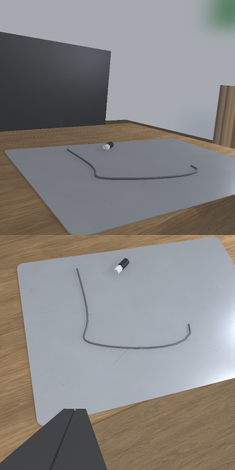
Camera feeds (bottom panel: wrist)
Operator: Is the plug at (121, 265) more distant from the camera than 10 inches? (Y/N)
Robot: Y
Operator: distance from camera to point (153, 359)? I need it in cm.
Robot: 40.7 centimeters
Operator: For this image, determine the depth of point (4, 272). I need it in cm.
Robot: 45.1 centimeters
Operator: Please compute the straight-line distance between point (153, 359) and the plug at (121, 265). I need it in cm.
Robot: 20.8 centimeters
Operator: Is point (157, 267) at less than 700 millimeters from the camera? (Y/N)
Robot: Y
